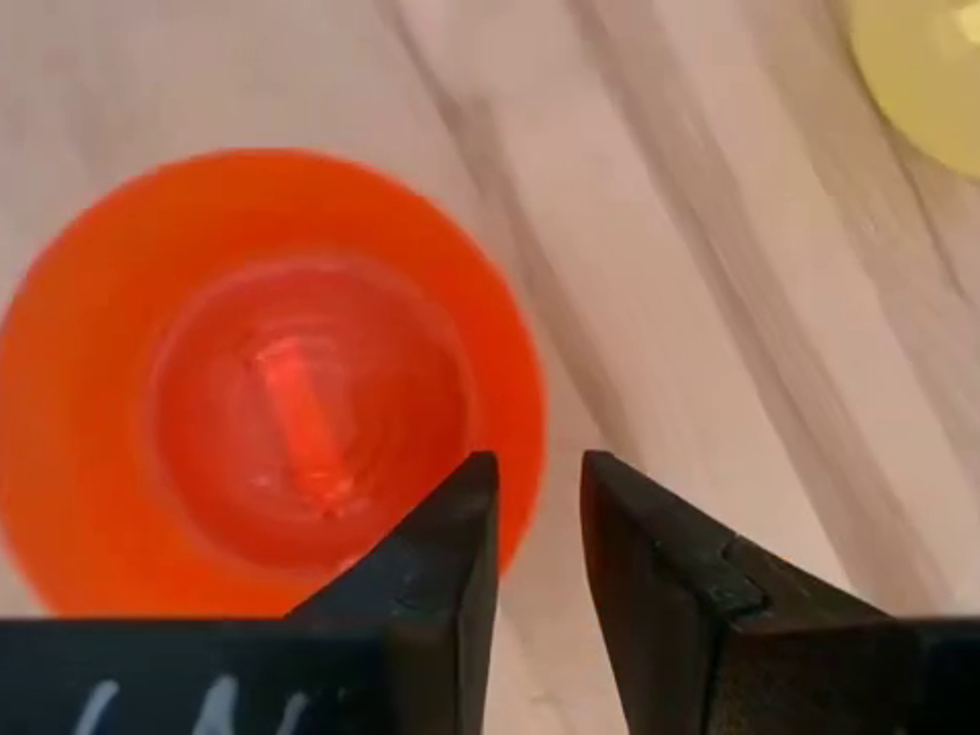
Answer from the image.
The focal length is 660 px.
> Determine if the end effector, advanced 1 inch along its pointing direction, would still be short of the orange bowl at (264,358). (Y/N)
Y
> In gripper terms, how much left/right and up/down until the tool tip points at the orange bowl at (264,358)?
2.5 inches left and 0.2 inches up
